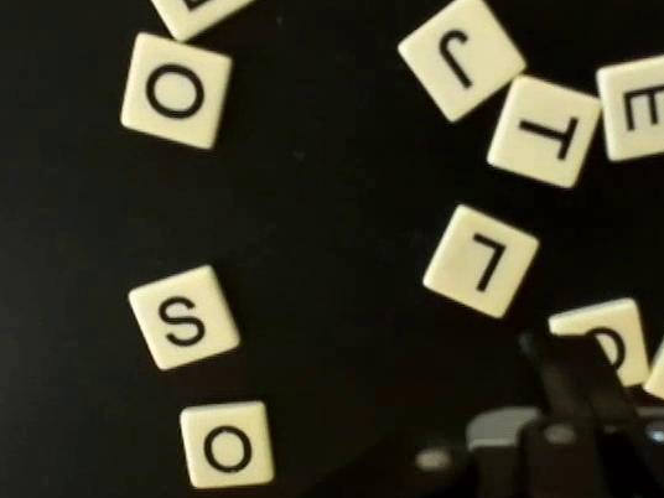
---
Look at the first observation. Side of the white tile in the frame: right.
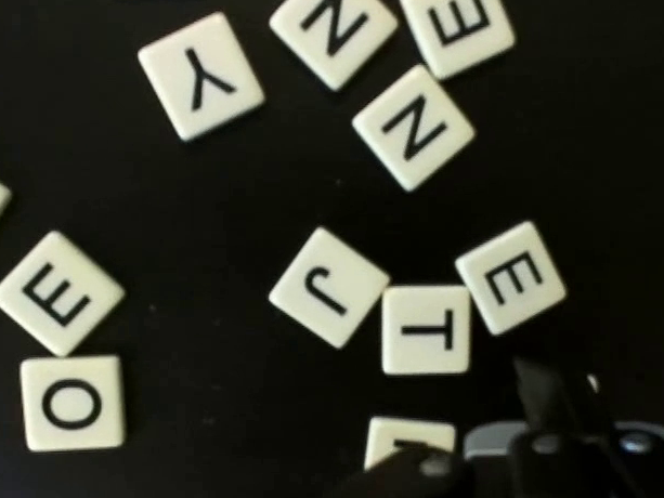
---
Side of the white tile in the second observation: left.
